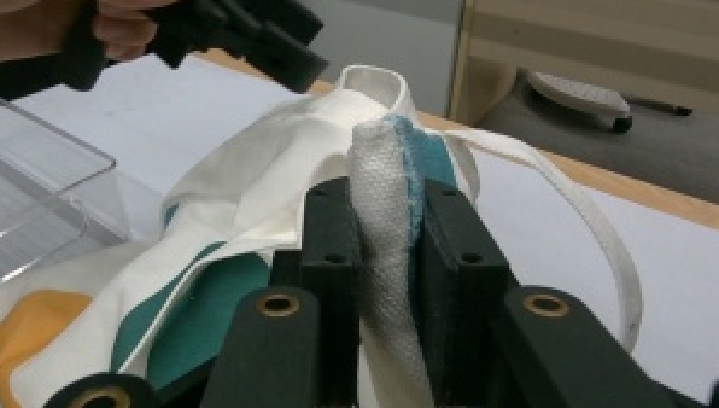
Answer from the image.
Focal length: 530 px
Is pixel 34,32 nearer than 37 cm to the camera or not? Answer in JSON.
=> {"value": true}
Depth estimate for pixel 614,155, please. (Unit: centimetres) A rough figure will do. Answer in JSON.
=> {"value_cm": 174}
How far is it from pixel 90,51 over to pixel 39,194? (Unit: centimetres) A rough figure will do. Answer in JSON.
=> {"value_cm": 24}
